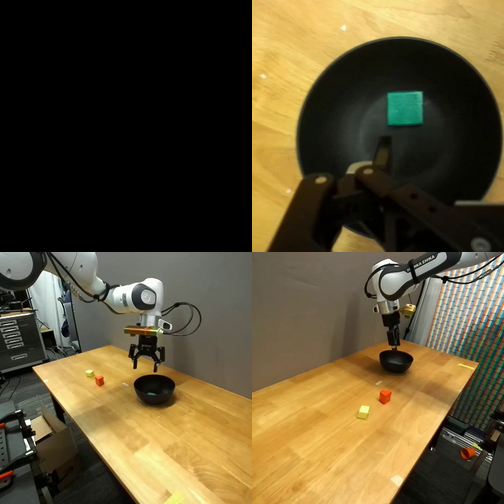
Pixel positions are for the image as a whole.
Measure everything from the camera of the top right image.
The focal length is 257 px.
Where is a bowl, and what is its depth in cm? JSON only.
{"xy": [461, 102], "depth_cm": 25.3}
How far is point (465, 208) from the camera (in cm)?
9.3
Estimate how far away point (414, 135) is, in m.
0.271
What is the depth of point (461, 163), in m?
0.259
